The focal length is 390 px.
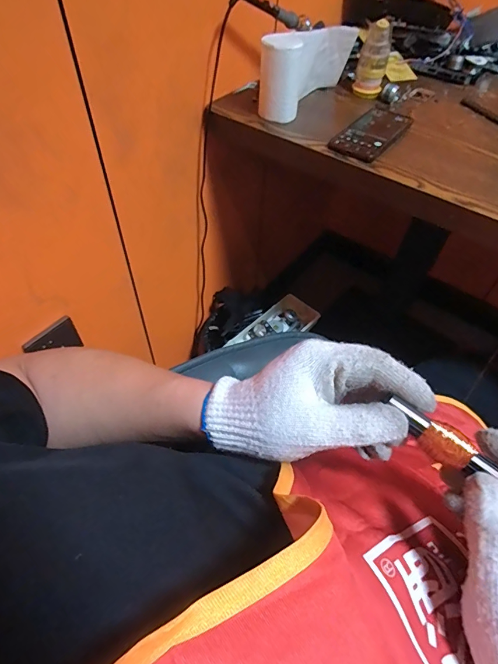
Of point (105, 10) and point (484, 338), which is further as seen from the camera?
point (484, 338)

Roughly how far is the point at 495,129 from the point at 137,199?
0.58 metres

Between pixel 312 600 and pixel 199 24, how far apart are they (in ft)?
2.20

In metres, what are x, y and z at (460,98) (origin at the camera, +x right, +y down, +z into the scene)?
(0.376, -0.414, 0.694)

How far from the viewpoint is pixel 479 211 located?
0.49 meters

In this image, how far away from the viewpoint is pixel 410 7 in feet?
2.62

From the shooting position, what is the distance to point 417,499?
1.027 ft

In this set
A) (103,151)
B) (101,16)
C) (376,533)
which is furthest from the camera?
(103,151)

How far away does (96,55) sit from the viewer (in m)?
0.45

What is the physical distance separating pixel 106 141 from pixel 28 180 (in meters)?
0.11

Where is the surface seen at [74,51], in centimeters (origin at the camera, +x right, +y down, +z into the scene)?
(-18.6, -29.9, 41.7)

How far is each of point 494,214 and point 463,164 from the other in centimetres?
11.6

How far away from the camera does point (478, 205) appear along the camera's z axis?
494 mm

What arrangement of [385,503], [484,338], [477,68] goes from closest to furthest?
1. [385,503]
2. [477,68]
3. [484,338]

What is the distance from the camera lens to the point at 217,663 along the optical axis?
147mm

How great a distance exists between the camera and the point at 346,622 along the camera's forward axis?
0.560ft

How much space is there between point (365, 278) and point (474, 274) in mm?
310

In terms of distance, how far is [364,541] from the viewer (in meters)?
0.25

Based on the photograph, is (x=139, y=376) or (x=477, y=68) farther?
(x=477, y=68)

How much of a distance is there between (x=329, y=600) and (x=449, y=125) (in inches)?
27.67

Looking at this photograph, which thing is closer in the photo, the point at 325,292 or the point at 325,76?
the point at 325,76

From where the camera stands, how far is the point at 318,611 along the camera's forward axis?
167 mm

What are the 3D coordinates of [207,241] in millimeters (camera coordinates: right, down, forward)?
(-89, -192, 832)
